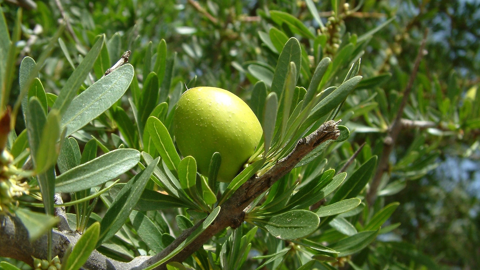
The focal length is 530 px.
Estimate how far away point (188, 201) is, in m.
0.153
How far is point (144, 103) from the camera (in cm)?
18.3
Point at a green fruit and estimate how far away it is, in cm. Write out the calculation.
Location: (215, 129)
Opposite edges: (184, 93), (244, 163)
Size in the image = sqrt((244 - 184)^2 + (163 - 93)^2) = 92 px
True size: about 2.6 cm
Depth = focal length * true size / size in the image = 530 * 2.6 / 92 = 15.0 cm
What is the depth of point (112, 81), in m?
0.140
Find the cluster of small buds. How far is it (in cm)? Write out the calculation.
Location: (332, 35)
Opposite edges: (330, 55), (333, 16)
Size in the image = sqrt((333 - 330)^2 + (55 - 16)^2) = 39 px
True size: about 1.7 cm
Depth = focal length * true size / size in the image = 530 * 1.7 / 39 = 23.1 cm
